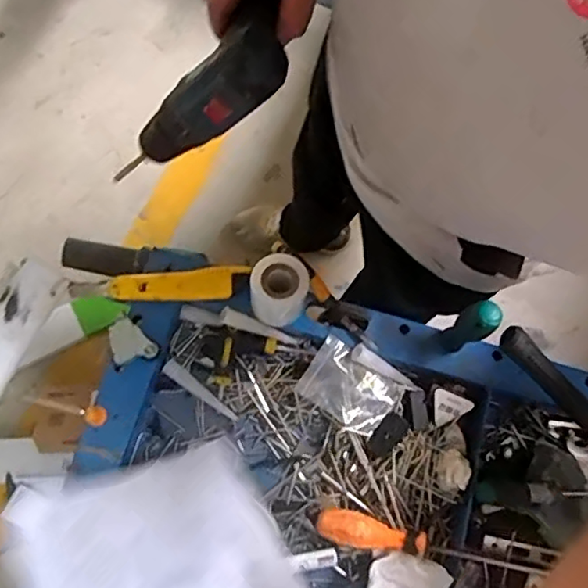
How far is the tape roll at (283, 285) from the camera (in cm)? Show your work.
Opposite edges: (279, 253), (279, 328)
Actual size across the view ~ 7.7 cm
Size in pixels = 328 - 253 = 75 px
Focal length ~ 580 px
Depth = focal length * actual size / size in pixels = 580 * 7.7 / 75 = 59.5 cm
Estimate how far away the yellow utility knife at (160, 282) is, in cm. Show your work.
Opposite edges: (69, 288), (249, 275)
Actual size across the view ~ 19.0 cm
Size in pixels = sqrt((249 - 69)**2 + (288 - 275)**2) = 180 px
Depth = focal length * actual size / size in pixels = 580 * 19.0 / 180 = 61.2 cm
